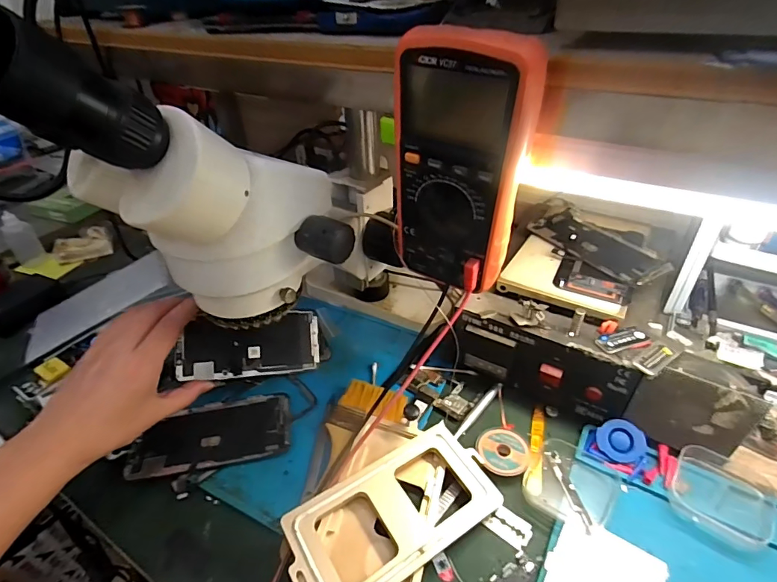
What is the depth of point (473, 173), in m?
0.283
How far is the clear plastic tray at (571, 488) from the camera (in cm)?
34.8
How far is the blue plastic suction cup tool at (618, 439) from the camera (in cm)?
36.7
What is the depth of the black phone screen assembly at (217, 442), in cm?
39.5
